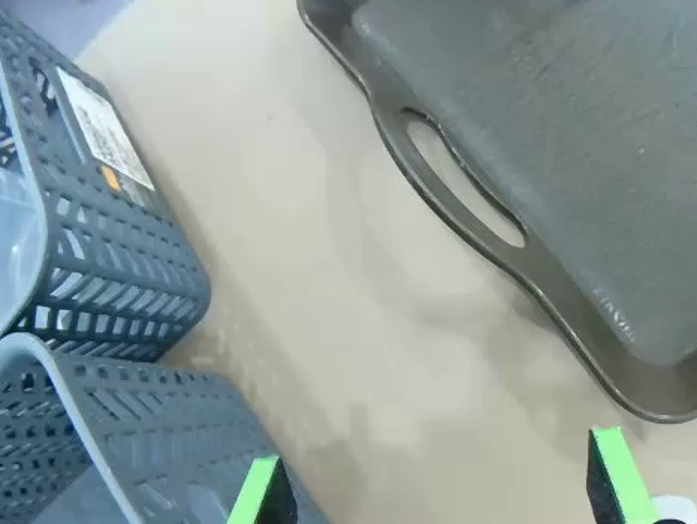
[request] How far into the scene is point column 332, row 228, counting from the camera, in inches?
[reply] Roughly 10.6 inches.
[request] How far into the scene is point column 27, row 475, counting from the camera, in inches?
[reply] Roughly 9.5 inches.
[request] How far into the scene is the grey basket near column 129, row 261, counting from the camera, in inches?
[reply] Roughly 8.5 inches.
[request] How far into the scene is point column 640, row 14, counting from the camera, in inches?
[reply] Roughly 9.2 inches.
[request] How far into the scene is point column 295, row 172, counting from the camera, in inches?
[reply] Roughly 11.0 inches.
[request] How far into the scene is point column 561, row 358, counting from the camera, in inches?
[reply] Roughly 8.9 inches.
